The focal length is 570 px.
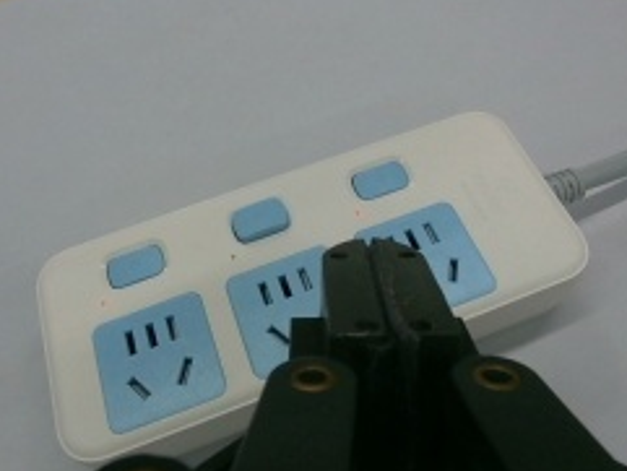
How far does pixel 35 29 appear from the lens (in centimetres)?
28.8

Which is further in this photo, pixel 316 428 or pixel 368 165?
pixel 368 165

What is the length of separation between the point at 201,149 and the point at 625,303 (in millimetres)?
173

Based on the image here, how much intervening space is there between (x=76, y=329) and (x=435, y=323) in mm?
126

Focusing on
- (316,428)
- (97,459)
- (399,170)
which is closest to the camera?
(316,428)

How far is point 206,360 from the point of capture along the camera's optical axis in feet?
0.531

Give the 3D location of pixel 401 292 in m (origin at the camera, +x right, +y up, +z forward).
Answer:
(0.015, -0.010, 0.094)

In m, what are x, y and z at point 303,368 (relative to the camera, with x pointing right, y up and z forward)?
(-0.001, -0.018, 0.074)

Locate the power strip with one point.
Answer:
(310, 282)

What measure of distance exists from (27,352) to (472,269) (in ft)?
0.510

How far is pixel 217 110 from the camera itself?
0.251 meters

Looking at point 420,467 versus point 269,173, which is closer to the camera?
point 420,467

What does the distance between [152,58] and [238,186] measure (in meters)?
0.089

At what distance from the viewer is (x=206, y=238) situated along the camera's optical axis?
0.183 metres

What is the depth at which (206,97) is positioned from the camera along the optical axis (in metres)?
0.255

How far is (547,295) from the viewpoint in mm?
171

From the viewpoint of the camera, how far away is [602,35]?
25.5 centimetres

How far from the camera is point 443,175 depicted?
18.8cm
